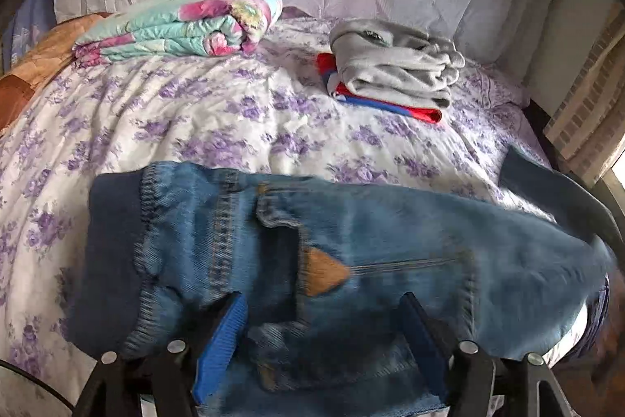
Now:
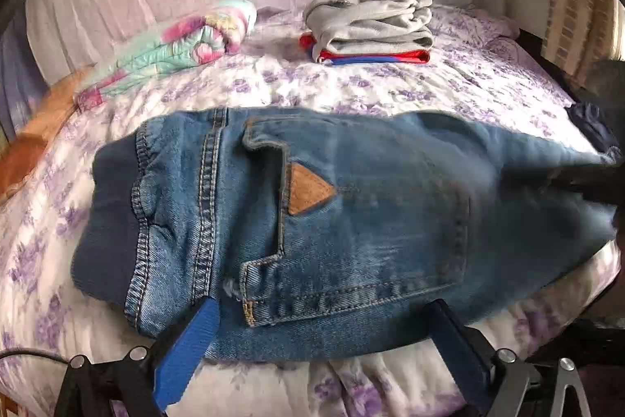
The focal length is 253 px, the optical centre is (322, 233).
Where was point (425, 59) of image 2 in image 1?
[436, 119]
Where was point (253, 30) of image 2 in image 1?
[273, 29]
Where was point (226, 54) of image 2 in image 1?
[240, 53]
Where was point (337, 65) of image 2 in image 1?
[350, 105]
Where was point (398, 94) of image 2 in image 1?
[404, 163]
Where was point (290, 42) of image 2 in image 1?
[307, 58]
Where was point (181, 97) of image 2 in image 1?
[181, 98]
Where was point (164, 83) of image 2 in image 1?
[167, 68]
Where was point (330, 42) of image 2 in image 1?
[352, 81]
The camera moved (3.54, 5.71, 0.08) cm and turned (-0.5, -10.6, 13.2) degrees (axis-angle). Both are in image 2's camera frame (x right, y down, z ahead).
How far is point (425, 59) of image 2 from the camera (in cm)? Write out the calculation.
Match in image 1: (436, 119)
Lens distortion: too large to triangulate
Estimated depth ≈ 35.8 cm
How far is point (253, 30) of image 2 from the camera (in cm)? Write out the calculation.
Match in image 1: (273, 29)
Lens distortion: too large to triangulate
Estimated depth ≈ 54.0 cm
